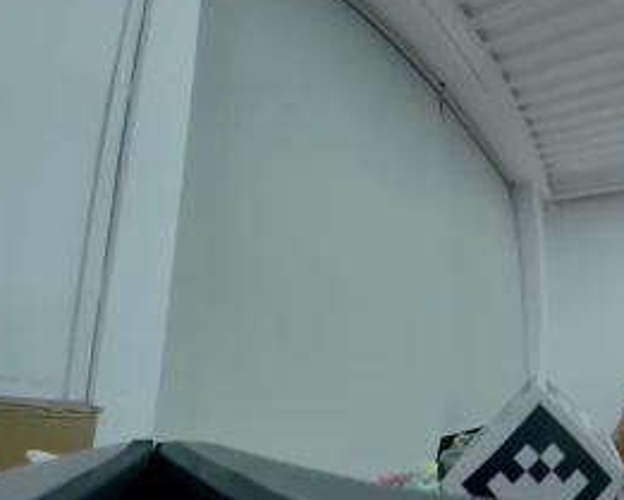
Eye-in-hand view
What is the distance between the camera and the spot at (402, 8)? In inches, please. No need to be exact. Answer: 71
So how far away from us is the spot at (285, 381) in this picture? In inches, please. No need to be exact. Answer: 37
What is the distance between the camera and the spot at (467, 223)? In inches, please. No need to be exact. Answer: 91
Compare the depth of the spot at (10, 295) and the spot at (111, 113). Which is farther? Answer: spot at (111, 113)
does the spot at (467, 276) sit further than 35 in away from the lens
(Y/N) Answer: Y.
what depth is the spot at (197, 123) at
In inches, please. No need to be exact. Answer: 32
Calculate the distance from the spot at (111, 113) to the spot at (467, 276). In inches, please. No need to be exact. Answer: 83
